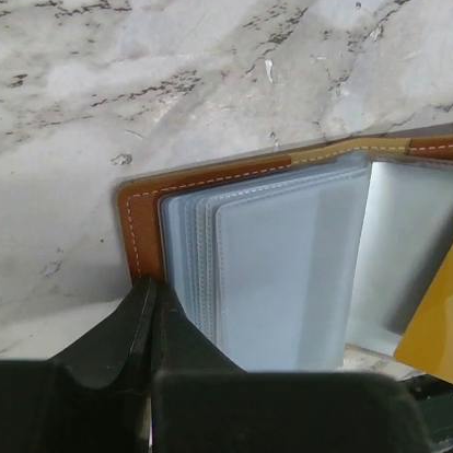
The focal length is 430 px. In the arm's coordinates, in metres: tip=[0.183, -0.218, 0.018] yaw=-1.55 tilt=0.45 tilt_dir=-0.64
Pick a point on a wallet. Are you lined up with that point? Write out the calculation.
Wallet: pixel (298, 255)
Going straight down, the gripper lands at: (148, 281)
Error right in the image ≈ 0.050 m
Error up in the image ≈ 0.011 m
Image right, in the arm's axes = (cos(yaw), sin(yaw)) = (cos(-1.55), sin(-1.55)) = (0.021, -1.000)
Image up, in the arm's axes = (-sin(yaw), cos(yaw)) = (1.000, 0.021)
Move = error right × image right + error up × image up = 0.050 × (0.021, -1.000) + 0.011 × (1.000, 0.021) = (0.012, -0.050) m
Target = tip + move = (0.183, -0.218) + (0.012, -0.050) = (0.195, -0.268) m
Distance to move = √(0.012² + (-0.050)²) = 0.051 m
Lined up (within 0.02 m)? 0.051 ≥ 0.02, so no
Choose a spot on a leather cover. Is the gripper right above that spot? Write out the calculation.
Leather cover: pixel (140, 195)
Going straight down, the gripper lands at: (148, 281)
Error right in the image ≈ -0.002 m
Error up in the image ≈ 0.036 m
Image right, in the arm's axes = (cos(yaw), sin(yaw)) = (cos(-1.55), sin(-1.55)) = (0.021, -1.000)
Image up, in the arm's axes = (-sin(yaw), cos(yaw)) = (1.000, 0.021)
Move = error right × image right + error up × image up = -0.002 × (0.021, -1.000) + 0.036 × (1.000, 0.021) = (0.036, 0.003) m
Target = tip + move = (0.183, -0.218) + (0.036, 0.003) = (0.219, -0.215) m
Distance to move = √(0.036² + 0.003²) = 0.036 m
Lined up (within 0.02 m)? 0.036 ≥ 0.02, so no
